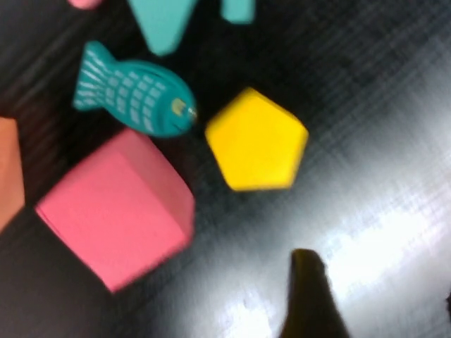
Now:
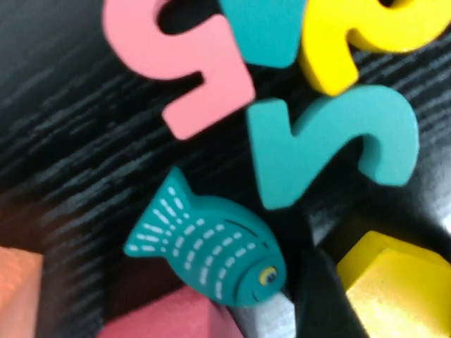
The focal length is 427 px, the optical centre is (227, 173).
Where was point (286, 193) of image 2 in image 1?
[166, 41]
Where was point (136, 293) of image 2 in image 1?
[86, 140]
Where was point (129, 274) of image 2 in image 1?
[78, 126]
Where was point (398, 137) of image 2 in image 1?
out of view
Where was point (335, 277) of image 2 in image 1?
on the gripper
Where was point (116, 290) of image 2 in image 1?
[72, 139]
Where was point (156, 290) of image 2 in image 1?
[100, 135]
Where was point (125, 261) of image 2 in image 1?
[72, 116]
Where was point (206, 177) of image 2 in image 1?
[114, 43]
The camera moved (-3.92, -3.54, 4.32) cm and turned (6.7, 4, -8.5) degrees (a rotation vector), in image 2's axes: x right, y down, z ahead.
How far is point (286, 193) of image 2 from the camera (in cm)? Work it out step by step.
Same point in image 1: (166, 41)
Lens distortion: small
With the camera's turn undone = (166, 41) rotated by (-6.7, -4, 8.5) degrees = (154, 83)
Disparity in x = 154 - 286 = -132 px
Pixels from centre = 154 - 227 = -73 px
Depth = (focal length × move right - pixels from centre × move ahead) / disparity = (427 × (-3.92) - (-73) × 4.32) / (-132) = (-1673.84 - (-315.36)) / (-132) = -1358.48 / (-132) = 10.3 cm
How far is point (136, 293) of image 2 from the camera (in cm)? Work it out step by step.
Same point in image 1: (86, 140)
Lens distortion: small
With the camera's turn undone = (86, 140) rotated by (-6.7, -4, 8.5) degrees = (56, 166)
Disparity in y = 166 - 293 = -127 px
Pixels from centre = 166 - 173 = -7 px
Depth = (focal length × move down - pixels from centre × move ahead) / disparity = (427 × (-3.54) - (-7) × 4.32) / (-127) = (-1511.58 - (-30.24)) / (-127) = -1481.34 / (-127) = 11.7 cm
